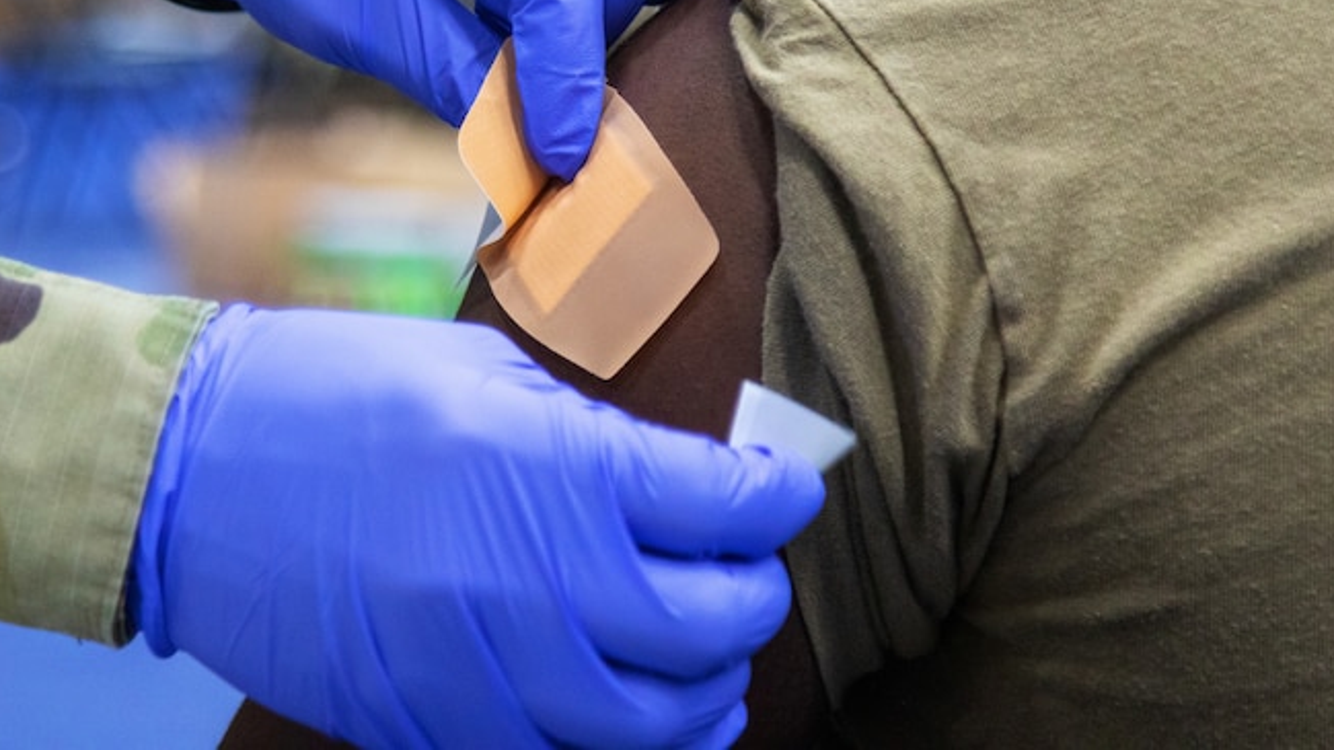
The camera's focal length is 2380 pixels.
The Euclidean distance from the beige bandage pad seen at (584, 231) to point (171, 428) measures 109 mm.
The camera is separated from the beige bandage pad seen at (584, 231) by 577 mm.
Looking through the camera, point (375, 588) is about 543 mm away.
